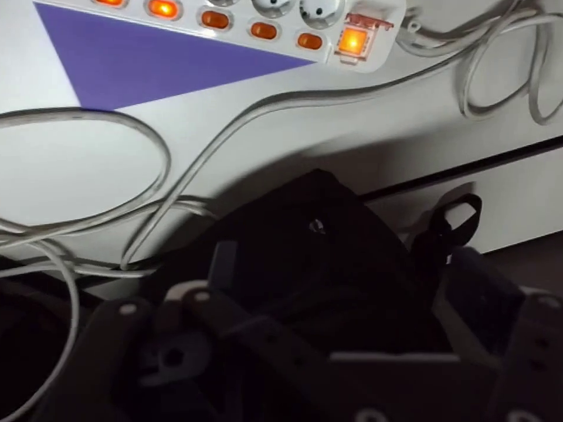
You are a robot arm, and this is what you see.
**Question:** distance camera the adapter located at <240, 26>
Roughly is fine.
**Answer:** 36 centimeters

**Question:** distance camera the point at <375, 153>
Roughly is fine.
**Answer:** 51 centimeters

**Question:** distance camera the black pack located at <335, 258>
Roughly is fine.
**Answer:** 41 centimeters

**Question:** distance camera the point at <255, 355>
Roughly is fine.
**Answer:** 9 centimeters

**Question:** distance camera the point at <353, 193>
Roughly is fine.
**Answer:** 49 centimeters

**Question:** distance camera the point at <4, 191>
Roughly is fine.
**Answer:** 44 centimeters

